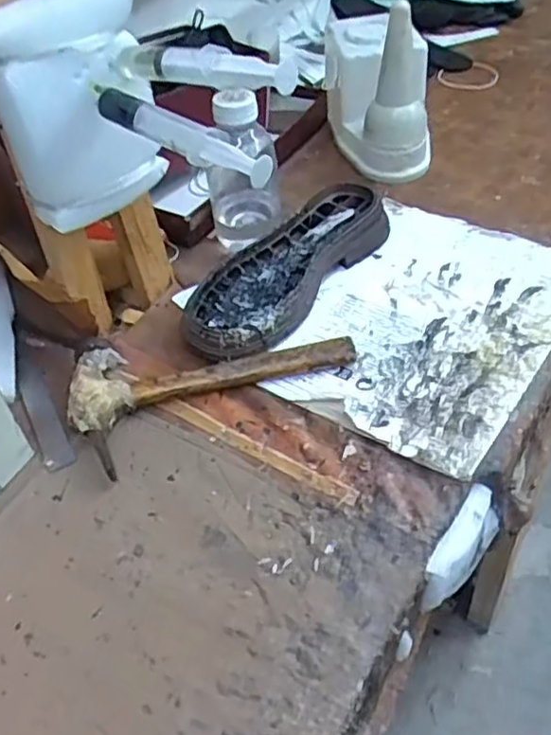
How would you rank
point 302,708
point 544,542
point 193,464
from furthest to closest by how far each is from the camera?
point 544,542 > point 193,464 > point 302,708

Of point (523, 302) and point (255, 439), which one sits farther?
point (523, 302)

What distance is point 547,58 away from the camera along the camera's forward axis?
34.95 inches

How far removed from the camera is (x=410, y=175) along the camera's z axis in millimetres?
751

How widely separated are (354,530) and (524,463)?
179 mm

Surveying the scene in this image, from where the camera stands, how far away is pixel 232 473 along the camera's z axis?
20.59 inches

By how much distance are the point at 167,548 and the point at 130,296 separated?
271mm

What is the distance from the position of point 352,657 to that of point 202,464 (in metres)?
0.182

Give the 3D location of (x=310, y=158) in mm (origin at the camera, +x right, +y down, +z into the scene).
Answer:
(40, -244, 791)

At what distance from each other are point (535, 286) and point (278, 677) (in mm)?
410

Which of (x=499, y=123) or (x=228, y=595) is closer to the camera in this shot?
(x=228, y=595)

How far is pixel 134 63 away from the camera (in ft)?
1.501

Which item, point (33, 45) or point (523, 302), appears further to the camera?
point (523, 302)

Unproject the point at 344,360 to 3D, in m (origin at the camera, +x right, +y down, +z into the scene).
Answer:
(0.057, -0.006, 0.569)

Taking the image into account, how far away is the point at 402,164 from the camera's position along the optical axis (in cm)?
74.2

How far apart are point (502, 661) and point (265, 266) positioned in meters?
0.769

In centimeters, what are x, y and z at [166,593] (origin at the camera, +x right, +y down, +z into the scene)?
(-7.3, 15.1, 45.5)

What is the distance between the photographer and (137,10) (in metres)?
0.957

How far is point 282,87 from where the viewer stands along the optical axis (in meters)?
0.386

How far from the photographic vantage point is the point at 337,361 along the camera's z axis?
568 mm

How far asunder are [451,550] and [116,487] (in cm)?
25.0

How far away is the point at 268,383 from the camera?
57.1 centimetres

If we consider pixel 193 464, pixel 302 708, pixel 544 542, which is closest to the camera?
pixel 302 708
